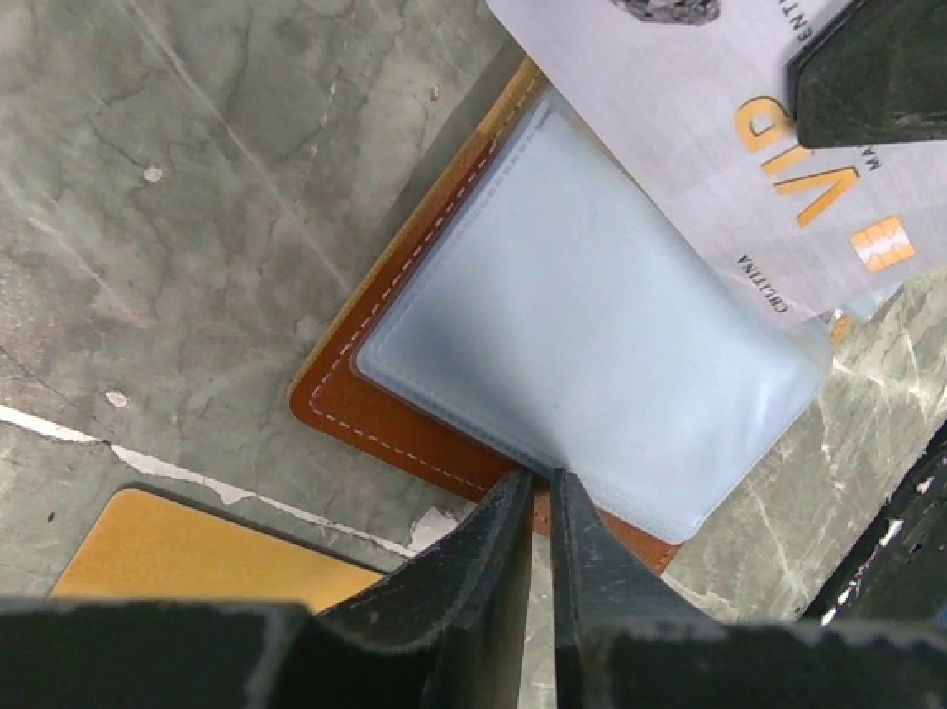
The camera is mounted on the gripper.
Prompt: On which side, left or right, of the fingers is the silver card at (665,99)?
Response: right

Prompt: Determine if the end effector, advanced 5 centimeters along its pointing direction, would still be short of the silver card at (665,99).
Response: no

